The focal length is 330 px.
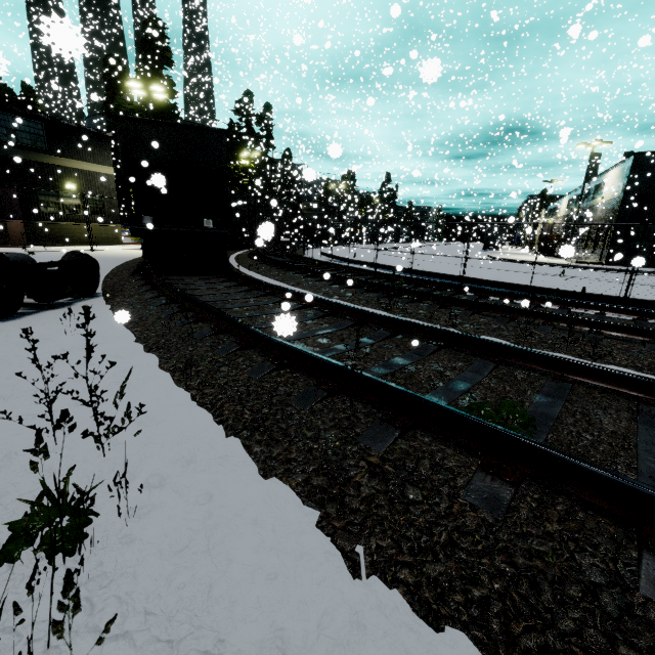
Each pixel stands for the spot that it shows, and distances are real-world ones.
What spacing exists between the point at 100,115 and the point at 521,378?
49.5 meters

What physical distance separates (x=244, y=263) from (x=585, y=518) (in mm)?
15487

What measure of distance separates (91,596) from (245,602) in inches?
25.9

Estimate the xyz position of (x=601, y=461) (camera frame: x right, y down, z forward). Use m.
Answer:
(1.96, 0.95, 2.34)

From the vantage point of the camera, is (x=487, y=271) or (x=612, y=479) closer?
(x=612, y=479)

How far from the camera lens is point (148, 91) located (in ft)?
68.1

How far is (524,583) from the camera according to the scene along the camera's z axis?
1510 millimetres

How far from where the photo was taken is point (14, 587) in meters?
1.41

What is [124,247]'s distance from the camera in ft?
78.0

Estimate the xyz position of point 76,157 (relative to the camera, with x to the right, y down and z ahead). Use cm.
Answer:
(-1669, -1132, 2175)

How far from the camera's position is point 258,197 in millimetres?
35656

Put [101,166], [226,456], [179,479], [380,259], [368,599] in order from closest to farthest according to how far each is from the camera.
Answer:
[368,599]
[179,479]
[226,456]
[380,259]
[101,166]

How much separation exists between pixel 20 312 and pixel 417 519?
728 centimetres

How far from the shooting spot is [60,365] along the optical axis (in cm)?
374

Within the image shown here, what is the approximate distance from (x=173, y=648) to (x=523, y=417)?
7.85 ft

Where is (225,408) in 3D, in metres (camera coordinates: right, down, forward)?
(-0.91, 0.73, 2.94)

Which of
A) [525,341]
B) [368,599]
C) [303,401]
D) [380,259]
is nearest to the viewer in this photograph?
[368,599]

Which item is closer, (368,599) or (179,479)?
(368,599)

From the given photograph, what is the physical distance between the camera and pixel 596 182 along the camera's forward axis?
31.9 m

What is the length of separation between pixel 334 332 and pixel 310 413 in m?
2.46

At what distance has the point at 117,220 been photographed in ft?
81.2

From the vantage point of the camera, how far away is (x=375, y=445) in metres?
2.38

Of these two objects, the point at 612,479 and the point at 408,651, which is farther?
the point at 612,479
